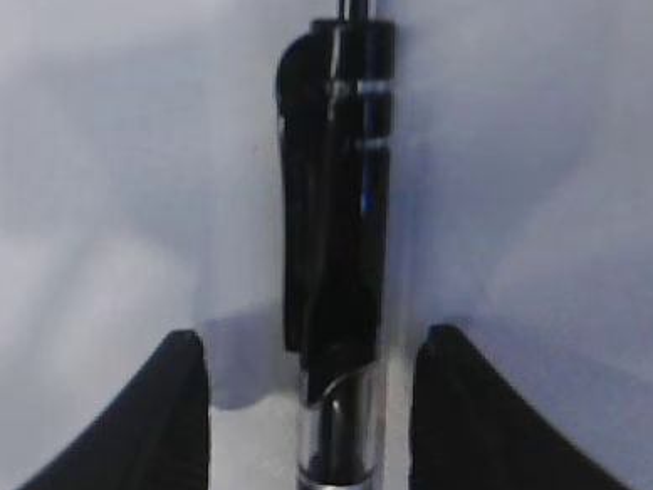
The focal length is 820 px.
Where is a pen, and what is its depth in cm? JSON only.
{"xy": [333, 81], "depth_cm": 10.9}
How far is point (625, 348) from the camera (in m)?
0.12
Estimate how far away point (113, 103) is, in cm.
12.3
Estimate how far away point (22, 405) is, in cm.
13.5
